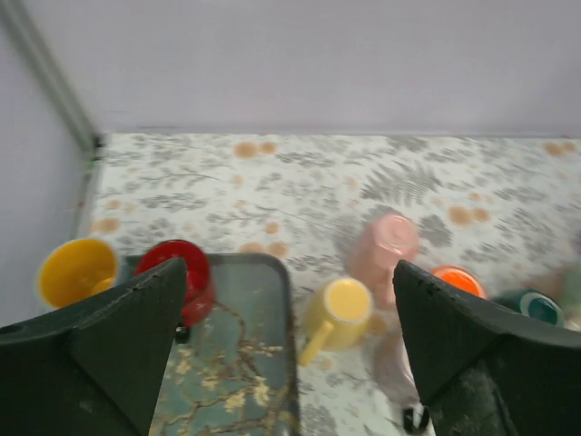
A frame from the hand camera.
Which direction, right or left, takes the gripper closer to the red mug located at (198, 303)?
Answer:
left
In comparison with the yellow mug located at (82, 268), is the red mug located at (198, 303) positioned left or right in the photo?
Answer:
right
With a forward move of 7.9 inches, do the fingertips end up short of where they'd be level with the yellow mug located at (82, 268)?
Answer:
nope
